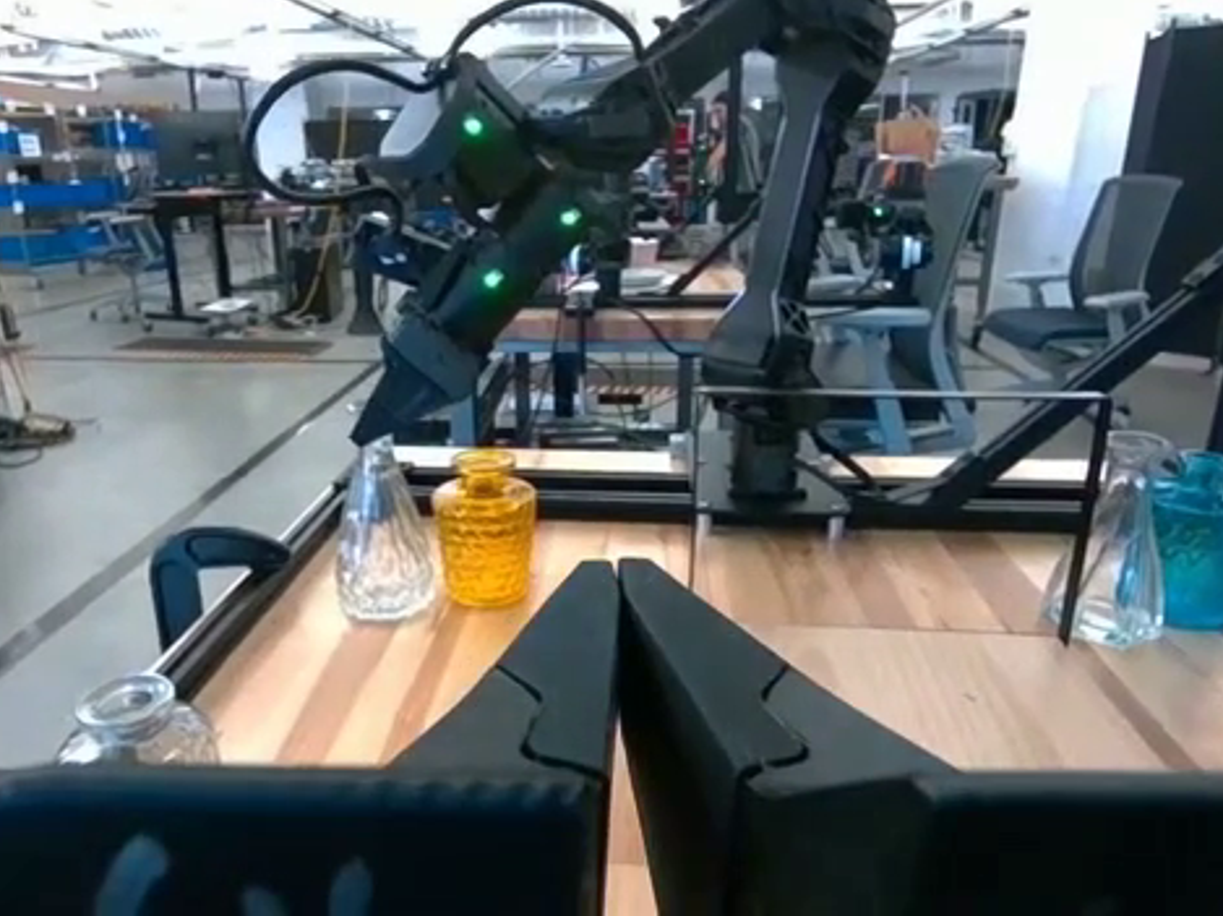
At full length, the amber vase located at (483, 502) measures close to 11 cm.
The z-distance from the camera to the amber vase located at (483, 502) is 59 cm.
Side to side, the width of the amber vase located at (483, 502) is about 7 cm.
